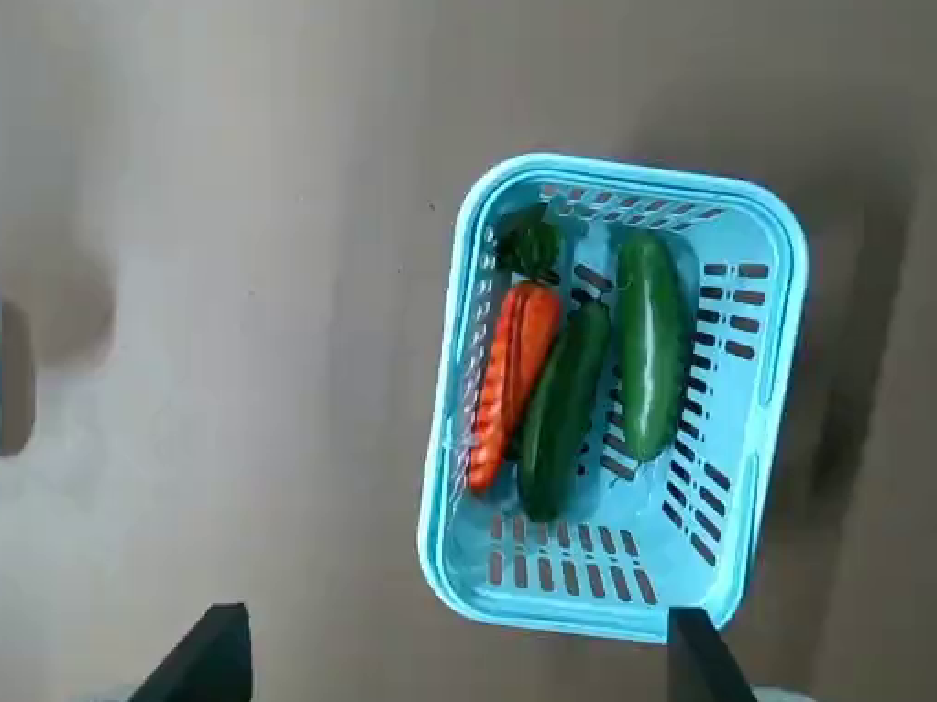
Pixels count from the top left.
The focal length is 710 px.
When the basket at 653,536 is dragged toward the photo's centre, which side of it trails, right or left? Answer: Right
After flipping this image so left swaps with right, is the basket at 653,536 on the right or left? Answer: Left
